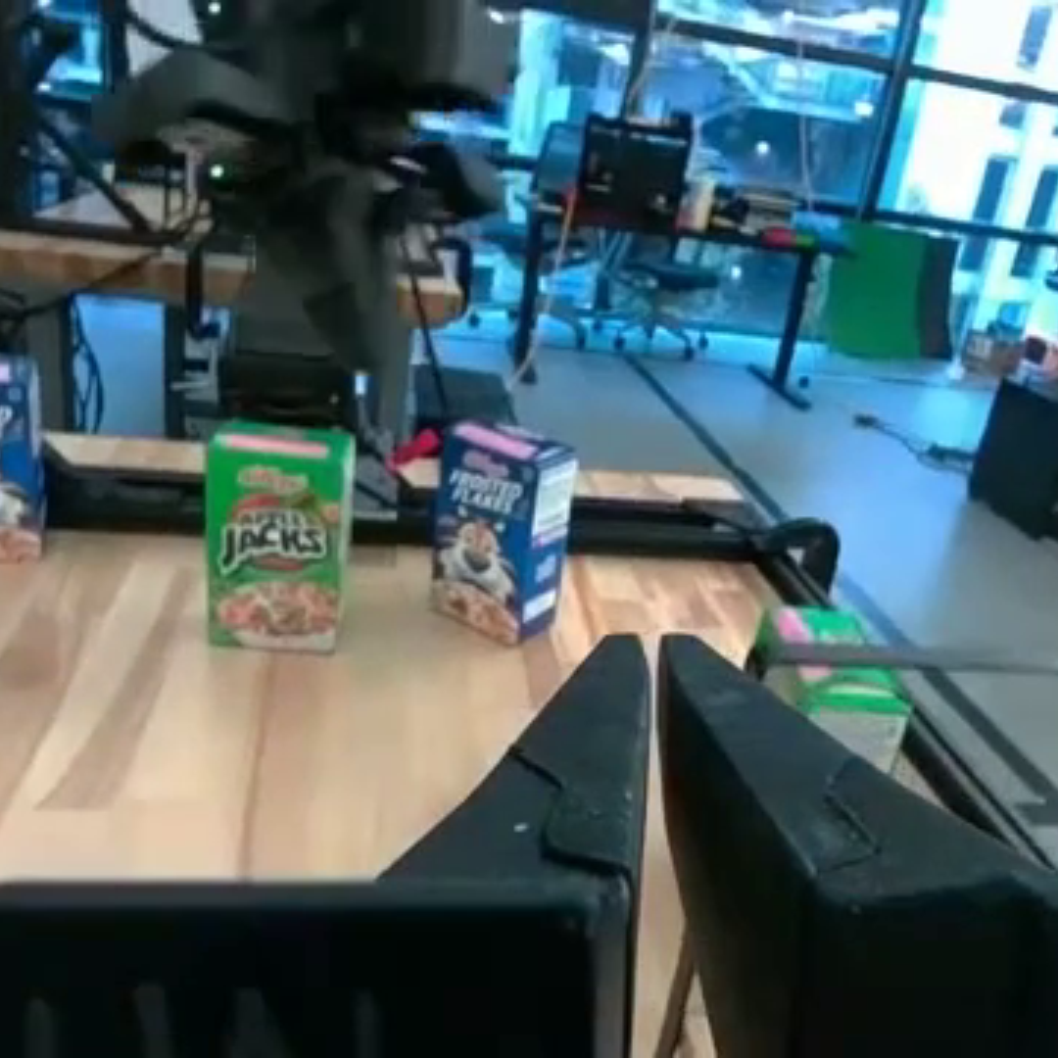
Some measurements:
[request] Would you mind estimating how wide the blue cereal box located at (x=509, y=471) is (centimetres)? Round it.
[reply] 8 centimeters
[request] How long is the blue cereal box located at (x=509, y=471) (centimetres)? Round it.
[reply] 13 centimeters
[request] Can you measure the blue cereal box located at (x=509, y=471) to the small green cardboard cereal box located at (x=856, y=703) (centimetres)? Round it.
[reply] 26 centimeters
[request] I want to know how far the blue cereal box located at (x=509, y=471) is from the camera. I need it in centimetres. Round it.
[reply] 56 centimeters
